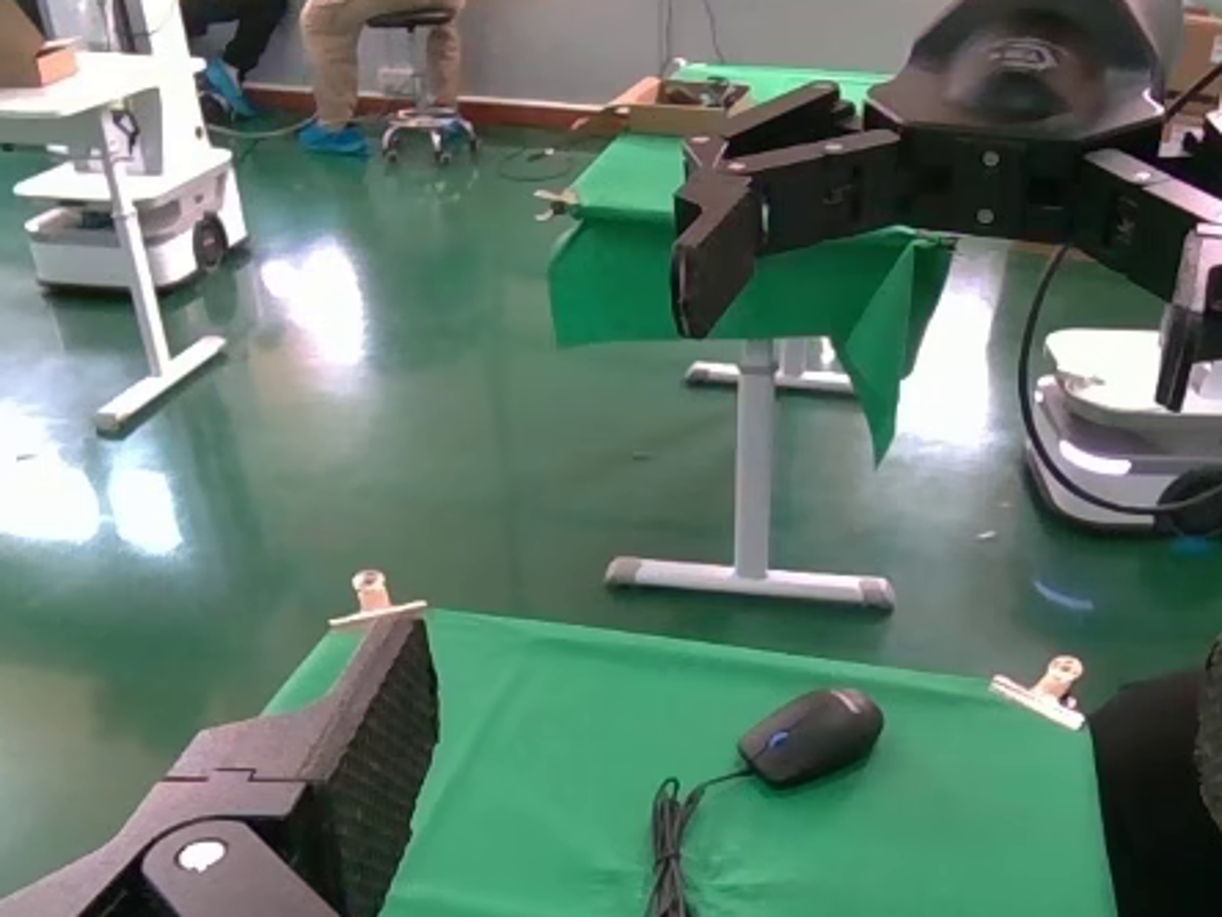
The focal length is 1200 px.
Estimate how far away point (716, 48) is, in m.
5.078
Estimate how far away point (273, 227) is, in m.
4.262
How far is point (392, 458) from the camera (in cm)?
291.1
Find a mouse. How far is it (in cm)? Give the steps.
Location: (813, 739)
Edge pixels: (748, 770), (876, 706)
Span in the image = sqrt((876 - 748)^2 + (770 - 706)^2) = 143 px
True span ≈ 10.3 cm
Distance from the camera = focal length * true span / span in the image = 1200 * 10.3 / 143 = 86.4 cm
